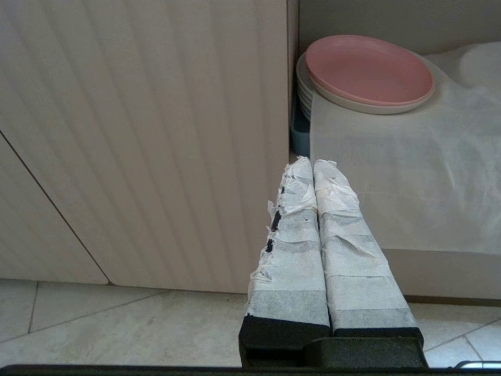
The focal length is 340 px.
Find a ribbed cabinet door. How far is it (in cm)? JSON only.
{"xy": [121, 131], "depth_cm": 43.9}
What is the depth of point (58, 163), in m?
0.48
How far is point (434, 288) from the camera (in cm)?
68.7
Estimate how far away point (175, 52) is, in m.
0.36
